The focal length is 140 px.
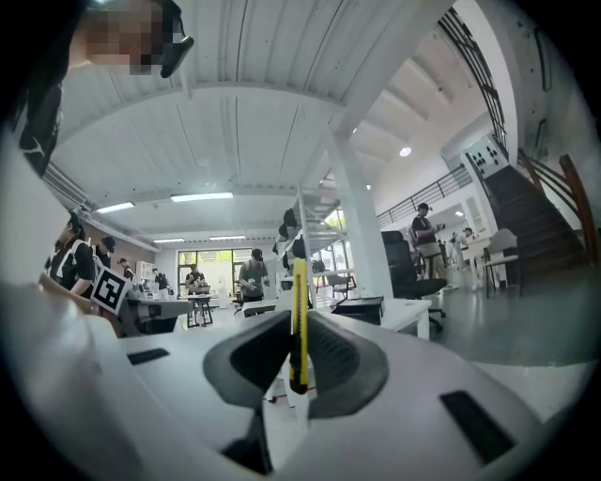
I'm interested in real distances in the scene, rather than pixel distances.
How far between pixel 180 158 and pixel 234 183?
106.7cm

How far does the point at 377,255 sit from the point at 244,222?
13.034 ft

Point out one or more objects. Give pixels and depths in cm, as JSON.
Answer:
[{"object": "utility knife", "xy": [299, 319], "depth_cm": 9.8}]

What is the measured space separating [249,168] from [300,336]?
267.5 centimetres

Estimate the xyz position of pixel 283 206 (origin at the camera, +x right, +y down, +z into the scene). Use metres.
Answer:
(-0.496, -0.907, 3.668)

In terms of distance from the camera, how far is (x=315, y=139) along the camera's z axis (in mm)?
1855

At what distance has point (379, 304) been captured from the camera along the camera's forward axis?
0.596m

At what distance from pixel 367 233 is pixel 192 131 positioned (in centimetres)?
245.0

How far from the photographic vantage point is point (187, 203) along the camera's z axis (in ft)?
9.051

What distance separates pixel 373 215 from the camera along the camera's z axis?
128.9 centimetres

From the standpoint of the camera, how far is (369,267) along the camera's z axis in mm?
1117

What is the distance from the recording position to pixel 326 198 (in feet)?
5.272

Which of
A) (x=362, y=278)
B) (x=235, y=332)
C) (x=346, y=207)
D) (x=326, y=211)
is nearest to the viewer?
(x=235, y=332)

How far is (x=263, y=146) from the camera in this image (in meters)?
1.839

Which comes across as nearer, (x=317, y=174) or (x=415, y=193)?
(x=317, y=174)

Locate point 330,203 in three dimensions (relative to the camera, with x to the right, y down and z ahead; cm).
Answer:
(35.7, -46.8, 173.5)

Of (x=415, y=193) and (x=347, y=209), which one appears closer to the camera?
(x=347, y=209)

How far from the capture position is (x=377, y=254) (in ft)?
3.858
